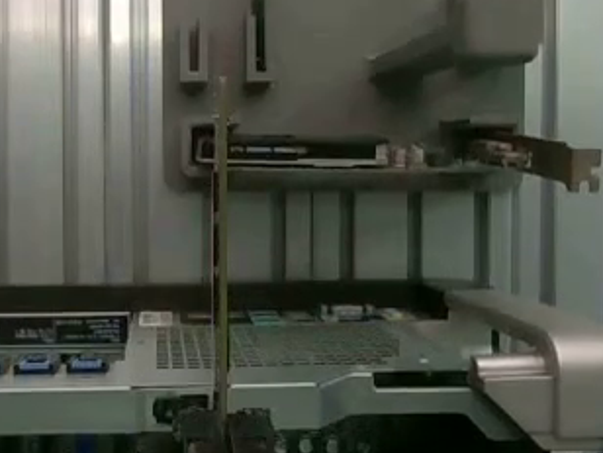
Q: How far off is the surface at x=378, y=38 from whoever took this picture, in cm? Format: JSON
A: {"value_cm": 44.3}
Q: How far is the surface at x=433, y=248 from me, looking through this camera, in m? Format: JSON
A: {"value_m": 0.466}
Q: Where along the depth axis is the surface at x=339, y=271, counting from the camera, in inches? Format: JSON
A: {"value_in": 18.0}
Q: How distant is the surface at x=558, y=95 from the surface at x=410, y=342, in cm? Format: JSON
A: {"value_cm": 20.0}
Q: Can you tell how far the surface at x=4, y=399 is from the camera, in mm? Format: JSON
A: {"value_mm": 263}
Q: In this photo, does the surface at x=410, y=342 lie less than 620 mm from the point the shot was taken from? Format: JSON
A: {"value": true}
